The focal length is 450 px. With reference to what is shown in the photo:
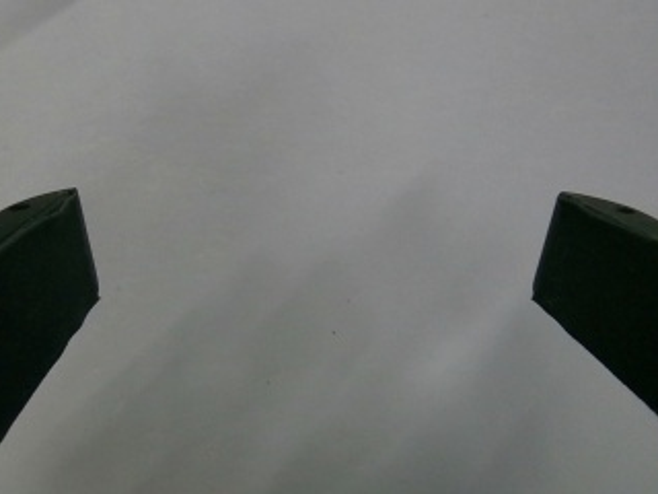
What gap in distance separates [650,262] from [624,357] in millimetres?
17

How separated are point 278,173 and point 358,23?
0.069 metres

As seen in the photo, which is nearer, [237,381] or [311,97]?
[237,381]

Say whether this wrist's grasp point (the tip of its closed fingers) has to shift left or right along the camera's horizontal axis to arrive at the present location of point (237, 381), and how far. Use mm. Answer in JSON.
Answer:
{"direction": "left", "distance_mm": 22}

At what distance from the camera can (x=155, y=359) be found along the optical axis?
0.426 feet

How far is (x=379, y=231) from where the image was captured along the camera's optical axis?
5.74 inches

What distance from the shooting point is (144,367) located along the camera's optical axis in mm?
129

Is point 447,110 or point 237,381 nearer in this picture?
point 237,381

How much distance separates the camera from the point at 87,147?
149mm

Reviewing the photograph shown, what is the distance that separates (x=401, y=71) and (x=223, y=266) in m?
0.095

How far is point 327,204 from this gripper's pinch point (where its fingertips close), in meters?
0.041

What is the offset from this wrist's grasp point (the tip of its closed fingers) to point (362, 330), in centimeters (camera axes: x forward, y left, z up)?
(2.8, -1.5, -3.0)

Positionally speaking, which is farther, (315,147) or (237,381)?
(315,147)

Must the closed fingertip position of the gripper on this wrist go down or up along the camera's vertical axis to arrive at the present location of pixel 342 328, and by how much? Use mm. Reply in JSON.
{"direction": "down", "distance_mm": 29}

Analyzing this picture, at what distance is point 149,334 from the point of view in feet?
0.433

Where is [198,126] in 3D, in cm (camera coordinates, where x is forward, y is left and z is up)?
(15.4, 4.6, 4.2)

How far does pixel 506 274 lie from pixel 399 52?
3.48 inches

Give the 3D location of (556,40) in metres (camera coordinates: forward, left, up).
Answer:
(0.171, -0.083, 0.076)

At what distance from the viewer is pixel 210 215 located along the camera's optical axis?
14.4 centimetres

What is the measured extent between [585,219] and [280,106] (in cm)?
10.9

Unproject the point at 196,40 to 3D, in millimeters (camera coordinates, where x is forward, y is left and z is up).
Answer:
(164, 50, 78)

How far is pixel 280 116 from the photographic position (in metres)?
0.157

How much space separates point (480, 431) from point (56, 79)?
0.185m

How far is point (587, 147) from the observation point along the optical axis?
6.24 inches

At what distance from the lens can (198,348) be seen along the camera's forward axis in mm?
132
